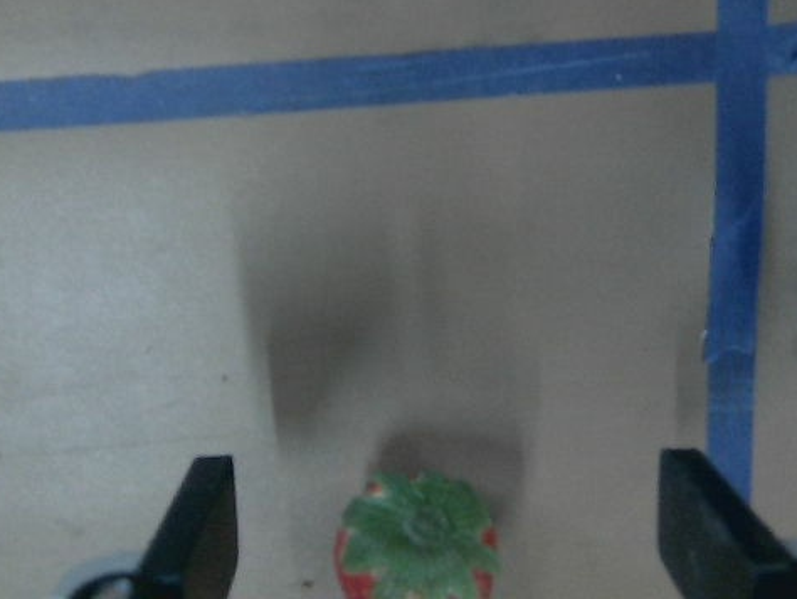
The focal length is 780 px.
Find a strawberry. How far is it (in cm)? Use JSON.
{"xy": [417, 539], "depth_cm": 14.7}
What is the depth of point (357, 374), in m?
0.164
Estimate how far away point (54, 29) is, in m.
0.149
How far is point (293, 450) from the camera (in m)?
0.167
